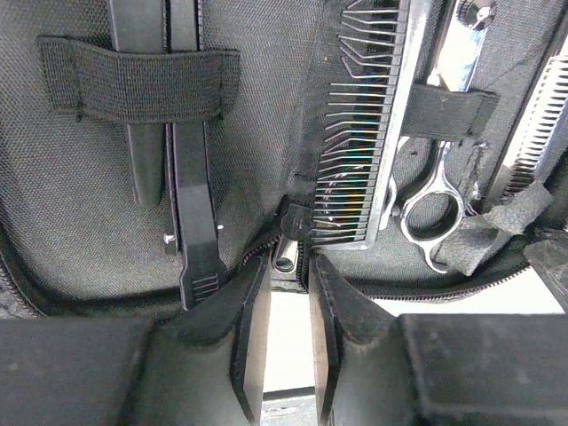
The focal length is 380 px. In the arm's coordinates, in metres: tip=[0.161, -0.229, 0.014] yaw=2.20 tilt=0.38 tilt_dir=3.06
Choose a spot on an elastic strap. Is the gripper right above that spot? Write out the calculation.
Elastic strap: at (140, 80)
Going straight down, the gripper lands at: (286, 261)
Offset right in the image ~ -0.037 m
Offset up in the image ~ 0.076 m
Image right, in the arm's axes = (cos(yaw), sin(yaw)) = (cos(2.20), sin(2.20)) = (-0.589, 0.808)
Image up, in the arm's axes = (-sin(yaw), cos(yaw)) = (-0.808, -0.589)
Move = offset right * image right + offset up * image up = -0.037 * (-0.589, 0.808) + 0.076 * (-0.808, -0.589) = (-0.040, -0.075) m
Goal = tip + move = (0.161, -0.229) + (-0.040, -0.075) = (0.121, -0.304) m
Length of the move = sqrt((-0.040)**2 + (-0.075)**2) = 0.085 m
Lined up (within 0.02 m)? 0.085 >= 0.02, so no
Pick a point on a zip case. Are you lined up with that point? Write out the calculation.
Zip case: at (51, 204)
Going straight down, the gripper lands at: (286, 261)
Offset right in the image ~ -0.066 m
Offset up in the image ~ 0.043 m
Image right, in the arm's axes = (cos(yaw), sin(yaw)) = (cos(2.20), sin(2.20)) = (-0.589, 0.808)
Image up, in the arm's axes = (-sin(yaw), cos(yaw)) = (-0.808, -0.589)
Move = offset right * image right + offset up * image up = -0.066 * (-0.589, 0.808) + 0.043 * (-0.808, -0.589) = (0.004, -0.079) m
Goal = tip + move = (0.161, -0.229) + (0.004, -0.079) = (0.165, -0.308) m
Length of the move = sqrt(0.004**2 + (-0.079)**2) = 0.079 m
Lined up (within 0.02 m)? 0.079 >= 0.02, so no
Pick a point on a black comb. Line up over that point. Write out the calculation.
Black comb: at (371, 115)
Going straight down, the gripper lands at: (286, 261)
Offset right in the image ~ 0.024 m
Offset up in the image ~ 0.060 m
Image right, in the arm's axes = (cos(yaw), sin(yaw)) = (cos(2.20), sin(2.20)) = (-0.589, 0.808)
Image up, in the arm's axes = (-sin(yaw), cos(yaw)) = (-0.808, -0.589)
Move = offset right * image right + offset up * image up = 0.024 * (-0.589, 0.808) + 0.060 * (-0.808, -0.589) = (-0.063, -0.016) m
Goal = tip + move = (0.161, -0.229) + (-0.063, -0.016) = (0.098, -0.245) m
Length of the move = sqrt((-0.063)**2 + (-0.016)**2) = 0.065 m
Lined up before moving (within 0.02 m)? 0.065 >= 0.02, so no
